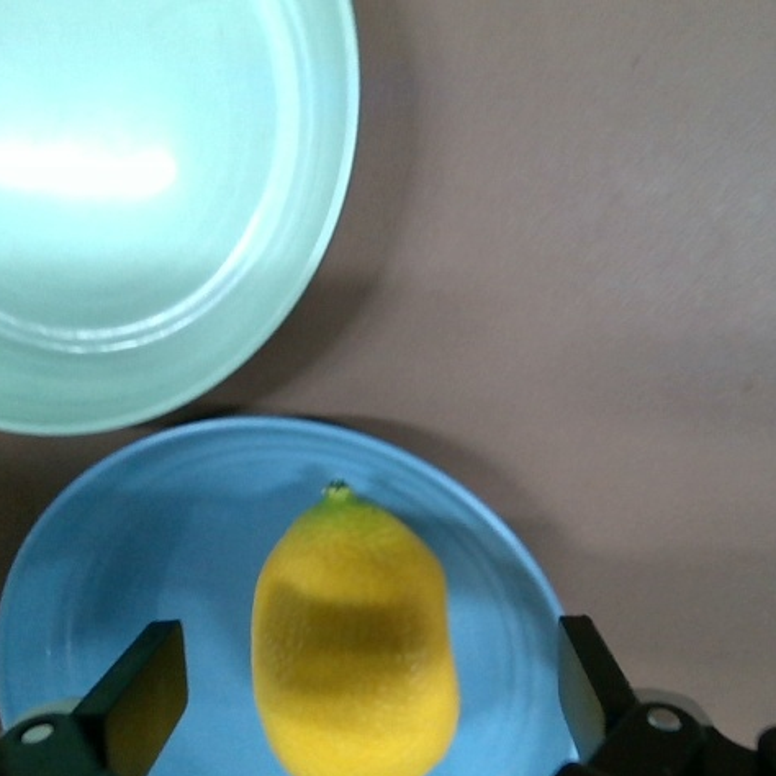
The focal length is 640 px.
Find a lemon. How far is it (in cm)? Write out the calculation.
Location: (354, 665)
Edges: (252, 634), (449, 634)
Size in the image = 449 - 252 = 197 px
Actual size: about 5.4 cm
Distance from the camera = focal length * actual size / size in the image = 640 * 5.4 / 197 = 17.5 cm
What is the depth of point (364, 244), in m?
0.199
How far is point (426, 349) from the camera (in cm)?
20.4
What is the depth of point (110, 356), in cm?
19.6
